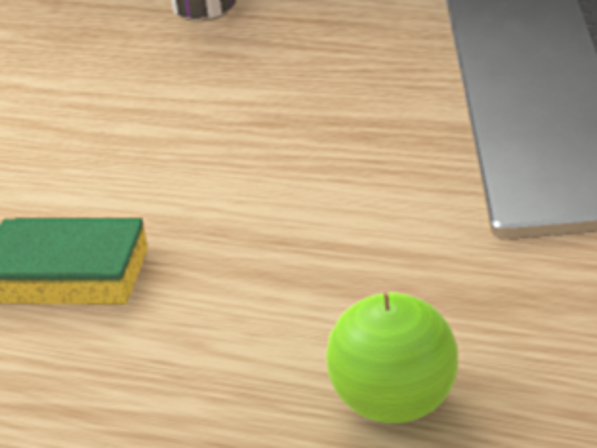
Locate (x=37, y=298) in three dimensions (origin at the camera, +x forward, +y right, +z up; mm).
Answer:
(948, -162, -46)

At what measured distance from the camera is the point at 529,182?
3.240 feet

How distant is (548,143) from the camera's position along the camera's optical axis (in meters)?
1.02

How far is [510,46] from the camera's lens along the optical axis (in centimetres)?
113.8

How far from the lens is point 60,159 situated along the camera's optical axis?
3.600 feet

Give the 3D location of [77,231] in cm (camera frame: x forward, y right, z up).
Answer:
(97.1, -14.0, -0.5)

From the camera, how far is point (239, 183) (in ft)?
3.43

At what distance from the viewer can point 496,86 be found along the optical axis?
1.09 meters

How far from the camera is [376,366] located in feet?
2.60

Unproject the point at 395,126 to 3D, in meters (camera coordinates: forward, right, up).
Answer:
(1.085, 0.068, 0.068)

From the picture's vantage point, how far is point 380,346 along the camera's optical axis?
0.79 metres

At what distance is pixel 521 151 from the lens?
101.8 centimetres
